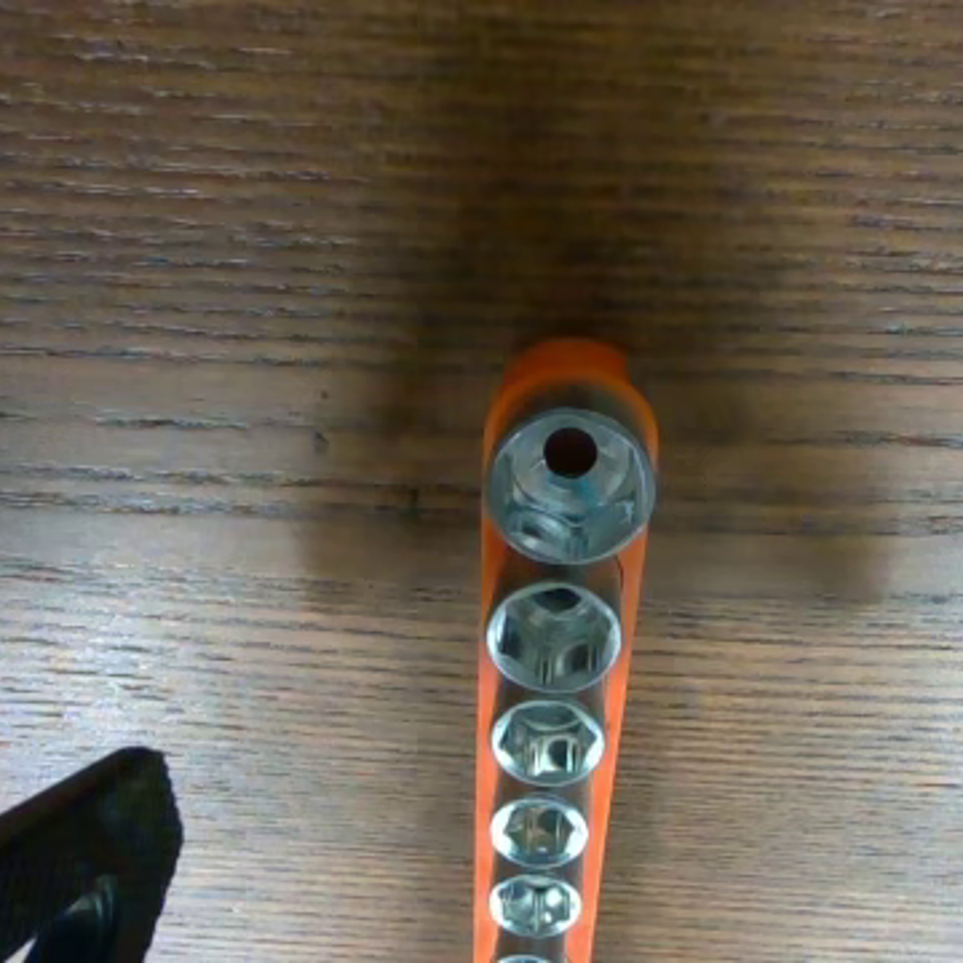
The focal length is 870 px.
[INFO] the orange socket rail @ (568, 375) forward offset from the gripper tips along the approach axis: 0.4 in
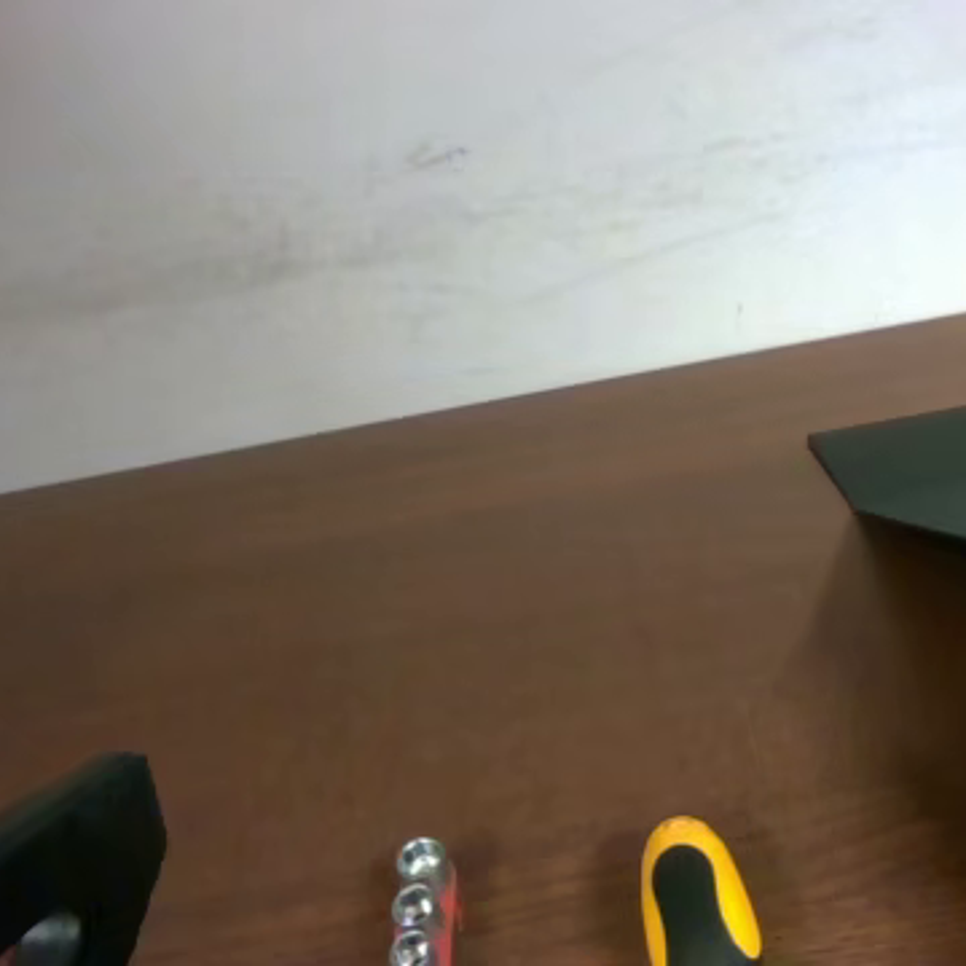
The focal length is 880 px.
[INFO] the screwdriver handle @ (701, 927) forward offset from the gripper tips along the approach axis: 3.3 in
